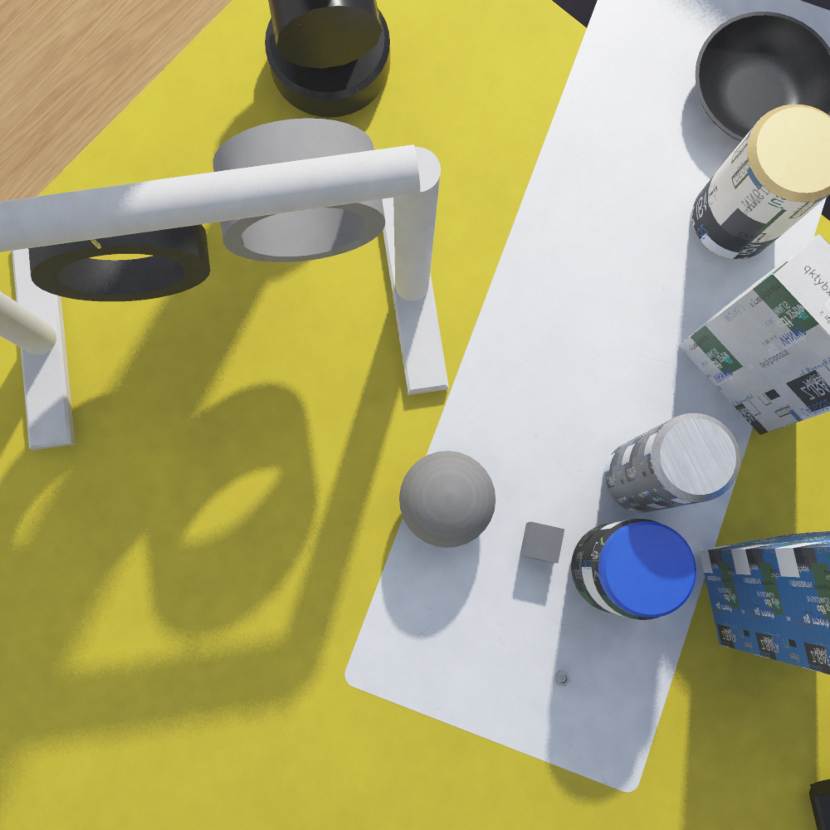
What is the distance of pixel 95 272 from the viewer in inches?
23.26

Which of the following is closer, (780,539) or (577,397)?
(780,539)

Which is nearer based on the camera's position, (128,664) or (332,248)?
(332,248)

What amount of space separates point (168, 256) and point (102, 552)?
0.775 ft

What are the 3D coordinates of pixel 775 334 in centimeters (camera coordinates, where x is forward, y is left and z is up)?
(55.2, -21.9, 4.9)

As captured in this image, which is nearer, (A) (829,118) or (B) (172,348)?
(A) (829,118)

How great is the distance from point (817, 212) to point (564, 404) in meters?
0.25

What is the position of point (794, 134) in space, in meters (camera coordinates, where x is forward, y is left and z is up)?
(0.579, -0.242, 0.179)

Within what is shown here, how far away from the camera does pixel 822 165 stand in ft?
1.89

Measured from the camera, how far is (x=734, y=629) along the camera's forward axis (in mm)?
611

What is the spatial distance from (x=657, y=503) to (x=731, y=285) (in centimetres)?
20.8

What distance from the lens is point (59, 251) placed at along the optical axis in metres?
0.51

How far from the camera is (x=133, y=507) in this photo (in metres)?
0.66

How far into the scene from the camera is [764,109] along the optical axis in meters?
0.71

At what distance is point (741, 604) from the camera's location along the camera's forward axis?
591mm

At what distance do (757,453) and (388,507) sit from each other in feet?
0.90

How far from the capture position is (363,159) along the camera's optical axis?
0.46 meters

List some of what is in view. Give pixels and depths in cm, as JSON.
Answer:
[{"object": "jar", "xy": [634, 568], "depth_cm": 55.9}]
